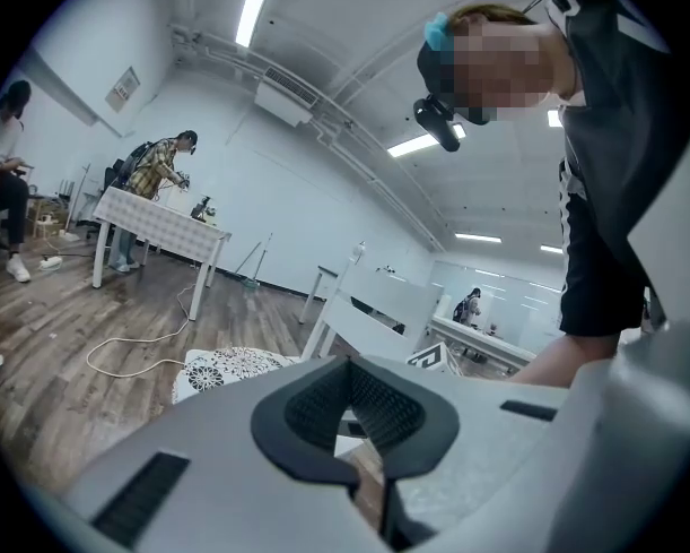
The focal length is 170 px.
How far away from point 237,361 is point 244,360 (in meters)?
0.021

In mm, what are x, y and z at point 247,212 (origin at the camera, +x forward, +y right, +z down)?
(2583, -1660, -1094)

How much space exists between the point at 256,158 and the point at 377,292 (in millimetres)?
3236

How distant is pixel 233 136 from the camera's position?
2045mm

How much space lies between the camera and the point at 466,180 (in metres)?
3.090

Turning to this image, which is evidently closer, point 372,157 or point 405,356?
point 405,356

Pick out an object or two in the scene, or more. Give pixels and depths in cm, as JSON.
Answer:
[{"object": "cushion", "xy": [232, 371], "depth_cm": 35.5}]

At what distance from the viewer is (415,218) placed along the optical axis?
411.8 centimetres

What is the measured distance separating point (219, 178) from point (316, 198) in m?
1.793

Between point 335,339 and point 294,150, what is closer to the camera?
point 335,339

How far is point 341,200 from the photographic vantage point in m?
3.487

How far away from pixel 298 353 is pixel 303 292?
2178 mm

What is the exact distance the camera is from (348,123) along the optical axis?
203.0 centimetres

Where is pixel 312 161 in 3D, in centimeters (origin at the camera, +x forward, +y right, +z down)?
(292.0, -64.4, -225.1)

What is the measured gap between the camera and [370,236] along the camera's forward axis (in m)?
4.142

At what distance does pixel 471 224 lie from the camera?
465.7 centimetres

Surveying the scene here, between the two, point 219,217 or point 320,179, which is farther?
point 320,179

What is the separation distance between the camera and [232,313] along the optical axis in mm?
1551
